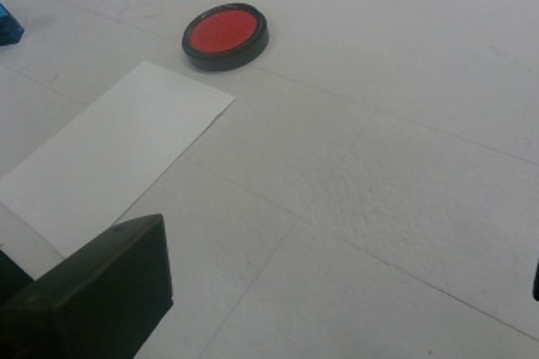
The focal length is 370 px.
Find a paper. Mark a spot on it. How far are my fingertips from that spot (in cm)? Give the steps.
Where the fingertips would meet: pixel (346, 225), depth ≈ 11.2 cm
Paper: pixel (75, 184), depth ≈ 24.4 cm
Forward = object depth - fingertip depth = 24.4 - 11.2 = 13.2 cm
Right of the fingertips ≈ -16.9 cm
Down from the fingertips ≈ -1.9 cm
Distance = sqrt(forward^2 + right^2 + down^2) = sqrt(13.2^2 + (-16.9)^2 + (-1.9)^2) = 21.5 cm
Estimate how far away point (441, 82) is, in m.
0.246
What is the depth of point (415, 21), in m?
0.284
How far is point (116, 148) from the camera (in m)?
0.256
